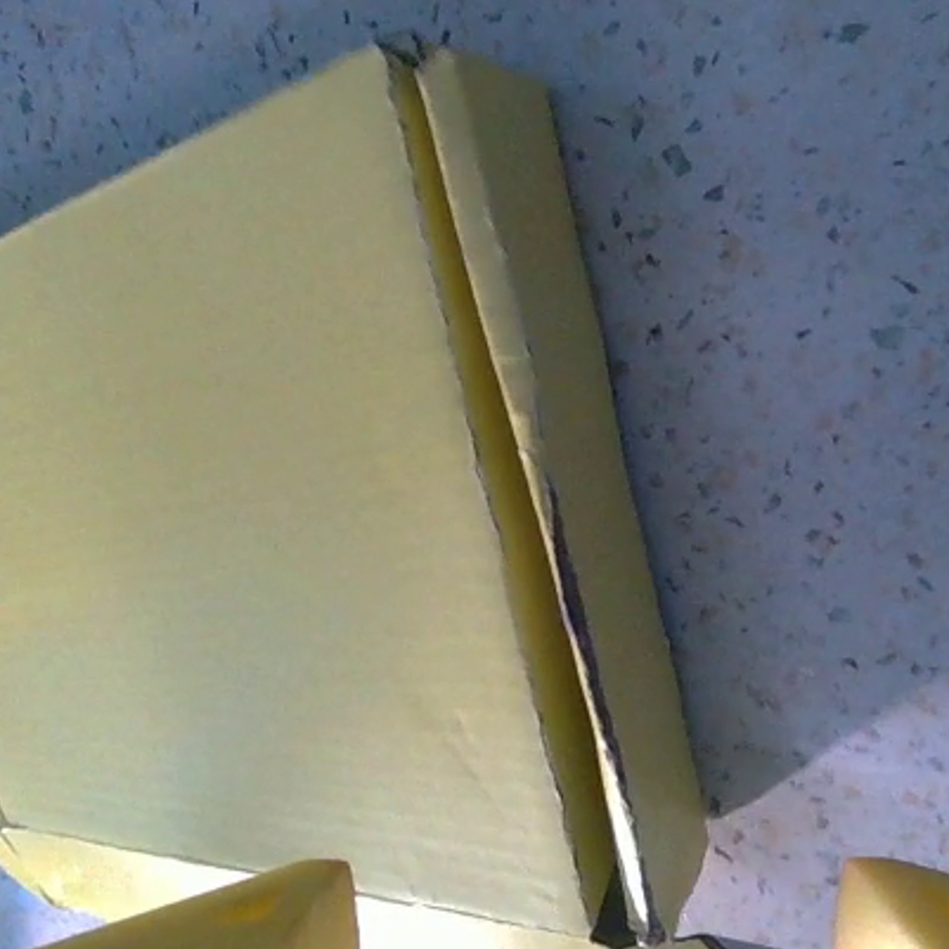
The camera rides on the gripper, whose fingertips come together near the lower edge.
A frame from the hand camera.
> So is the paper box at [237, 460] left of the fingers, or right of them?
Left
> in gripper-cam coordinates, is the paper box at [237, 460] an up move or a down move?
Up
